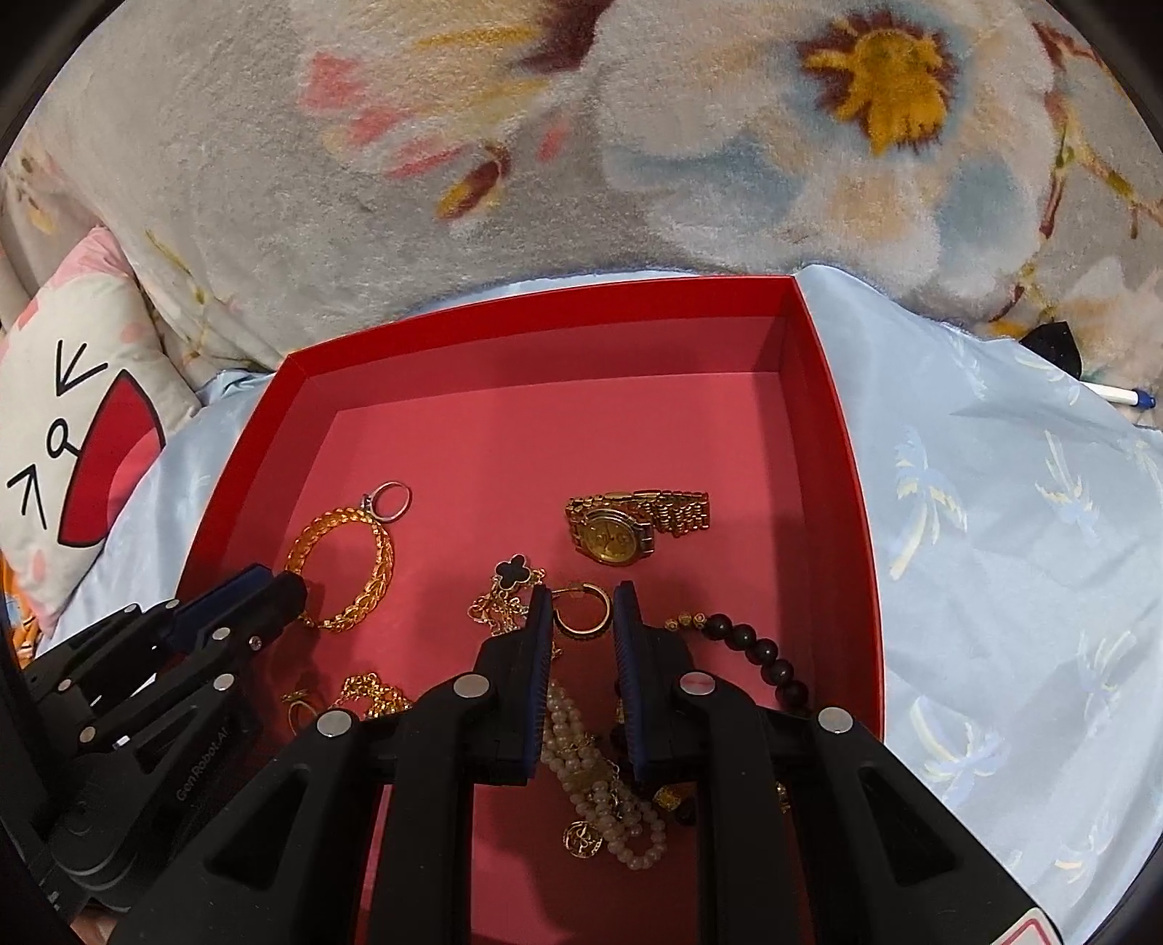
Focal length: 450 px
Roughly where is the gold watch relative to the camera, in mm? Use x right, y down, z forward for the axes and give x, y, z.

(9, 13, 143)

